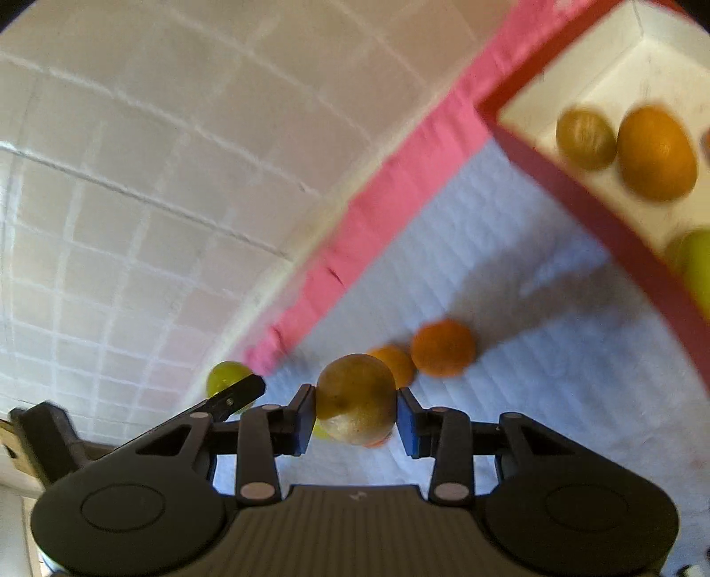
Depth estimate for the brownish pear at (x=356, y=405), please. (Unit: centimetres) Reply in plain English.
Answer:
The z-distance from the camera to the brownish pear at (x=356, y=405) is 13.3 centimetres.
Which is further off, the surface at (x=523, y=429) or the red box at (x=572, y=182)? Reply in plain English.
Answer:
When the surface at (x=523, y=429) and the red box at (x=572, y=182) are compared by camera distance, the farther is the red box at (x=572, y=182).
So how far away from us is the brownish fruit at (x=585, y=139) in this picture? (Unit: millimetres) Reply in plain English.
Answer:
The camera is separated from the brownish fruit at (x=585, y=139) by 144 millimetres.
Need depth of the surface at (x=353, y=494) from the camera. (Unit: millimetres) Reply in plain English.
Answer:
The distance between the lens and the surface at (x=353, y=494) is 56 millimetres.
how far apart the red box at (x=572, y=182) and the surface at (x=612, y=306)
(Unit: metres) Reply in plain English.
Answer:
The distance from the red box at (x=572, y=182) to the surface at (x=612, y=306) is 0.075 metres.
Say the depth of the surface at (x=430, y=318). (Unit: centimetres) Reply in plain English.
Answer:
In this image, the depth of the surface at (x=430, y=318) is roughly 23.7 centimetres.
